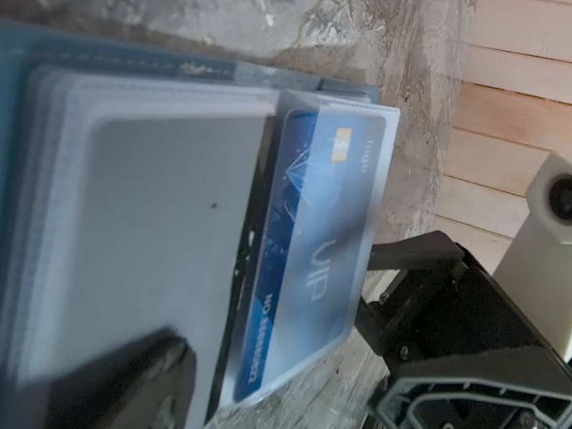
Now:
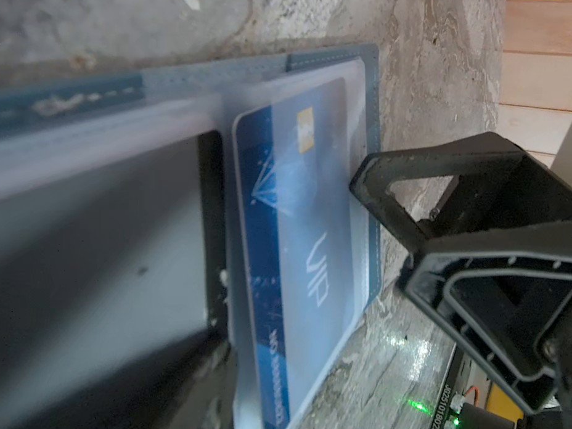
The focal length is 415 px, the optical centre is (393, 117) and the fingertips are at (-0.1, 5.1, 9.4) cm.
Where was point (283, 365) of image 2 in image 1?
[269, 330]
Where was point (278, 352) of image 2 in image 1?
[268, 315]
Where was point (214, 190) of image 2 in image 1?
[264, 162]
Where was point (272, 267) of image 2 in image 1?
[278, 239]
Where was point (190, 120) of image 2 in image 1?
[264, 104]
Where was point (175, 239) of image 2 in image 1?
[235, 190]
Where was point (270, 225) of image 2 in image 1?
[292, 204]
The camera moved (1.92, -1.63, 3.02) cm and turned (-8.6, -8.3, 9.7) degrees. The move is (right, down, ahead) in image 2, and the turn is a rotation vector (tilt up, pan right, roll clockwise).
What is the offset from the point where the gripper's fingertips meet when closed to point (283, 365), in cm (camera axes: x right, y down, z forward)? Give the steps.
Same point in image 1: (269, 330)
Lens distortion: small
Without the rotation = (269, 330) rotated by (8.6, 8.3, -9.7) degrees = (367, 263)
Disparity in y = 263 - 365 = -102 px
Pixels from centre = 263 - 117 = 146 px
Depth = (focal length * move down - pixels from centre * move ahead) / disparity = (415 * (-1.63) - 146 * 3.02) / (-102) = (-676.45 - 440.92) / (-102) = -1117.37 / (-102) = 11.0 cm
Right of the camera: about -2.9 cm
Down from the camera: about 6.1 cm
Offset = (right, down, depth) - fingertips = (-2.9, 6.1, 11.0) - (-0.1, 5.1, 9.4) = (-2.8, 1.0, 1.6) cm
Would closing now pinch that exact spot? maybe
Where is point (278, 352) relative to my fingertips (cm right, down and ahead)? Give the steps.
Same point in image 1: (268, 315)
Lens distortion: small
Without the rotation = (268, 315) rotated by (8.6, 8.3, -9.7) degrees = (363, 251)
Disparity in y = 251 - 352 = -101 px
Pixels from centre = 251 - 117 = 134 px
Depth = (focal length * move down - pixels from centre * move ahead) / disparity = (415 * (-1.63) - 134 * 3.02) / (-101) = (-676.45 - 404.68) / (-101) = -1081.13 / (-101) = 10.7 cm
Right of the camera: about -2.9 cm
Down from the camera: about 5.7 cm
Offset = (right, down, depth) - fingertips = (-2.9, 5.7, 10.7) - (-0.1, 5.1, 9.4) = (-2.8, 0.6, 1.3) cm
Would closing now pinch that exact spot? maybe
